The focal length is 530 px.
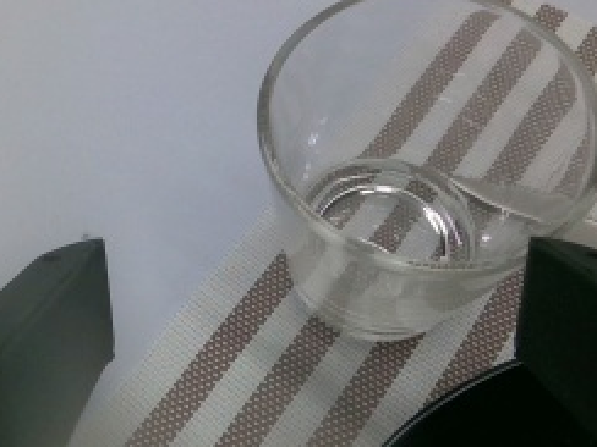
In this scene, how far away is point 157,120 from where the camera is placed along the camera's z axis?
0.217 metres

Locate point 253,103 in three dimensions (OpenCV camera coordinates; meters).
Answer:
(-0.019, -0.050, 0.221)

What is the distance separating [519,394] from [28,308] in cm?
13.4

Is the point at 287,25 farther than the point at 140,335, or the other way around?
the point at 287,25

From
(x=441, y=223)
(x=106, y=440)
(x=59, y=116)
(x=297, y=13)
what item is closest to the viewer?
(x=106, y=440)

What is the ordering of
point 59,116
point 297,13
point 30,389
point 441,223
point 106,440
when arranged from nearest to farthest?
point 30,389
point 106,440
point 441,223
point 59,116
point 297,13

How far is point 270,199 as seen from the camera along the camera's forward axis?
0.664 feet

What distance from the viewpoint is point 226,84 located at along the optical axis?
0.225 metres

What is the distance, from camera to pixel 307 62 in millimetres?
133

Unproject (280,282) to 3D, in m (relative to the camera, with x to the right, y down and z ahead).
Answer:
(-0.007, 0.021, 0.189)

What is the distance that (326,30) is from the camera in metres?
0.131

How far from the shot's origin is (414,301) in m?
0.127

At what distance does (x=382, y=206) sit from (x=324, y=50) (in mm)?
78

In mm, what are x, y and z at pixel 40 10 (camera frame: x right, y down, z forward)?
(-121, -100, 243)

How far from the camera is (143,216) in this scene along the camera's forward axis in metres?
0.200

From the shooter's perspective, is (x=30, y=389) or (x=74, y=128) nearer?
(x=30, y=389)

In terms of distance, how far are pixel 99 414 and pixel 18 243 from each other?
0.241 feet

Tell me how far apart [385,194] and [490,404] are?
8.3 cm

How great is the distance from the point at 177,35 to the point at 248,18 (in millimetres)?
33

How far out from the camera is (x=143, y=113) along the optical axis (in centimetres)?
21.9

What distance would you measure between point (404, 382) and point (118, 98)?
0.160m

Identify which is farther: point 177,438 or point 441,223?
point 441,223

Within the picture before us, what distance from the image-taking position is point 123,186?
205mm
